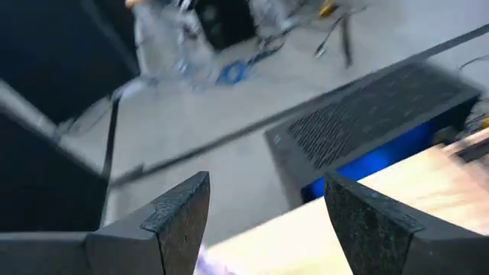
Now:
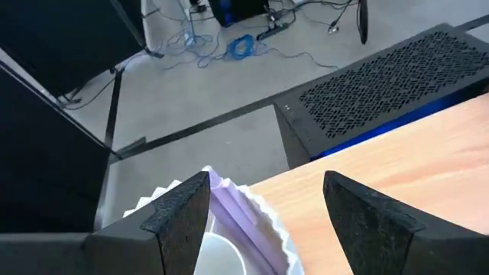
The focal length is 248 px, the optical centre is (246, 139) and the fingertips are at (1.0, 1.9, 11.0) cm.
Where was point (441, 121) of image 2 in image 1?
[408, 167]
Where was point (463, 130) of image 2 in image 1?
[426, 177]
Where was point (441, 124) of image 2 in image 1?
[408, 171]
